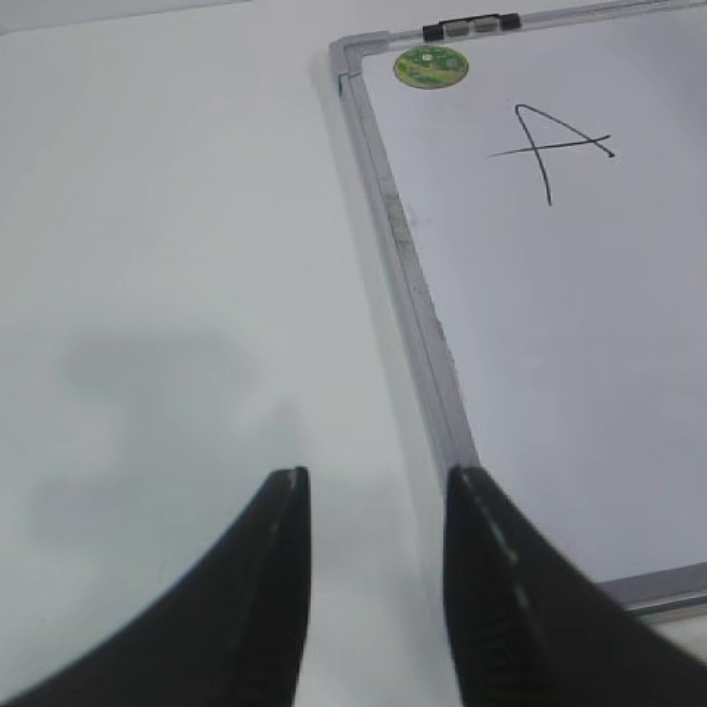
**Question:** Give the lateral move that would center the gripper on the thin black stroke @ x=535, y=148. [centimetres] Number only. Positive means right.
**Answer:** 11.2

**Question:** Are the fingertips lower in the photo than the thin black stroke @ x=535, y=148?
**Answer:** yes

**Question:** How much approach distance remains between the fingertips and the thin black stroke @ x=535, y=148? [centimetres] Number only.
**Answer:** 41.2

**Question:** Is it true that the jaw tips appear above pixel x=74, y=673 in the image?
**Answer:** yes

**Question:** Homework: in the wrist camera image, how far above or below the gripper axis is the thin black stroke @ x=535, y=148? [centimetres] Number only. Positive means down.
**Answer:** -1.3

